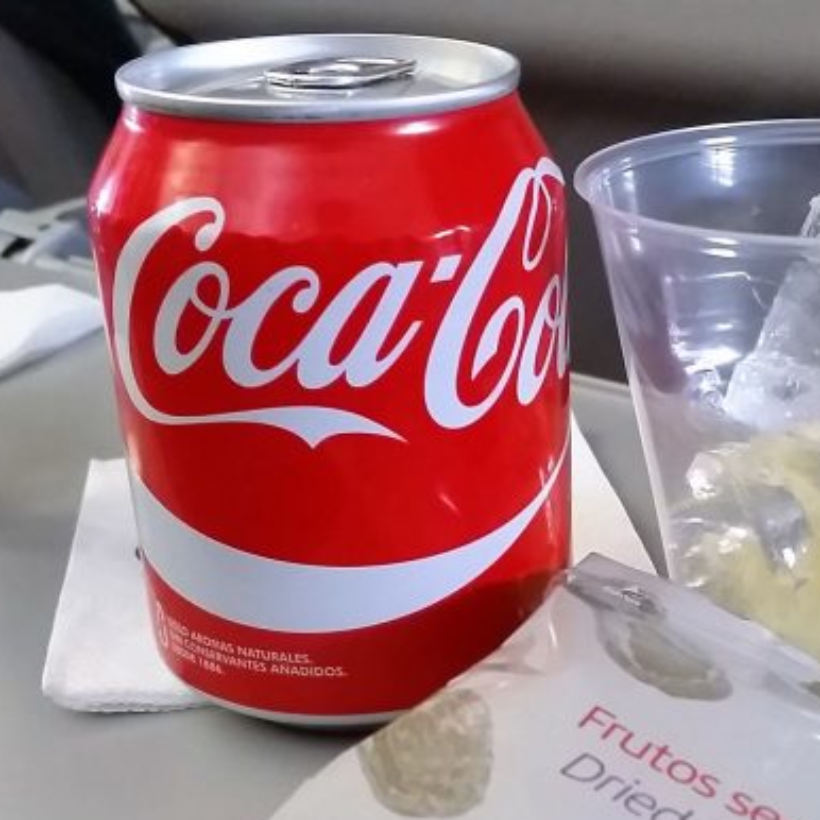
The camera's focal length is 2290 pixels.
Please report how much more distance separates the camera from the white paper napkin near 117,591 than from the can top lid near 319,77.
5.5 centimeters
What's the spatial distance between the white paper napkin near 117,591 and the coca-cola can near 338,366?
8.4 centimeters
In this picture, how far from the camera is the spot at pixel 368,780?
28.9 centimeters
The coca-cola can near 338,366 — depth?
30.1 centimeters
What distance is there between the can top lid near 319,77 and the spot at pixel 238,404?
4.7 centimeters
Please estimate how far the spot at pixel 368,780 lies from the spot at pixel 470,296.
6.6 centimeters
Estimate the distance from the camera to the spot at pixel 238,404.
30.5 centimeters
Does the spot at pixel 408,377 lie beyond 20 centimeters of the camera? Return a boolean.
true
